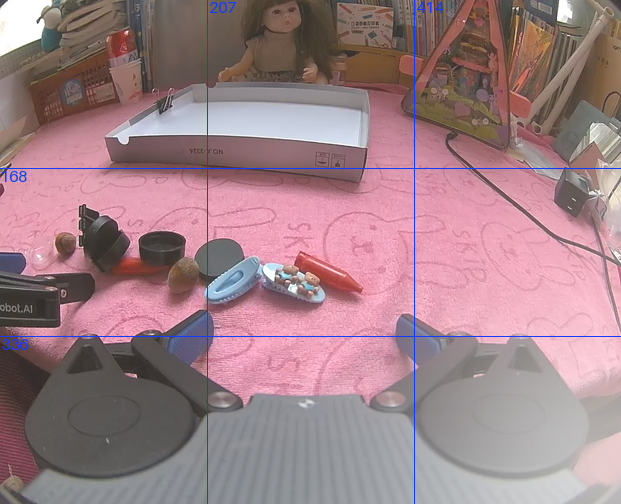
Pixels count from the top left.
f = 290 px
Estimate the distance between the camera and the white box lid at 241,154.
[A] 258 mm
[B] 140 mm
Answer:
[A]
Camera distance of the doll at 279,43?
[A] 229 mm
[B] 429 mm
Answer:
[B]
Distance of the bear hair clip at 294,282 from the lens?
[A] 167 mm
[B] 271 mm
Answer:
[A]
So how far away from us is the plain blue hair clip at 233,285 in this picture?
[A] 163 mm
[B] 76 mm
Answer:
[A]
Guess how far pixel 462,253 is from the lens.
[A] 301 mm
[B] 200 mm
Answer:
[B]
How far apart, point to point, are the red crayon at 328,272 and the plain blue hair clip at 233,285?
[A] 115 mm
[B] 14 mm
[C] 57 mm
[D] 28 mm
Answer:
[C]
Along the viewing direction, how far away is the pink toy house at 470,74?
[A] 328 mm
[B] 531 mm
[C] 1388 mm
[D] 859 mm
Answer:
[A]
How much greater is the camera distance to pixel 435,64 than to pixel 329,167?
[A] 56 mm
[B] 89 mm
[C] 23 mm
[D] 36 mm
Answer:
[B]
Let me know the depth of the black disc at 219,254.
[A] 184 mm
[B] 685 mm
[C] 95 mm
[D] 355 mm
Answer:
[A]
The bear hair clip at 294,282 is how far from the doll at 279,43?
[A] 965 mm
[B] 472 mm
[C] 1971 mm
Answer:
[B]
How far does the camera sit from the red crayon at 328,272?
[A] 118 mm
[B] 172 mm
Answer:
[B]
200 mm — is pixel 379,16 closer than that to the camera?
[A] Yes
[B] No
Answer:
[B]
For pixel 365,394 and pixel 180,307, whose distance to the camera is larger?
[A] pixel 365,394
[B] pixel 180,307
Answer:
[B]
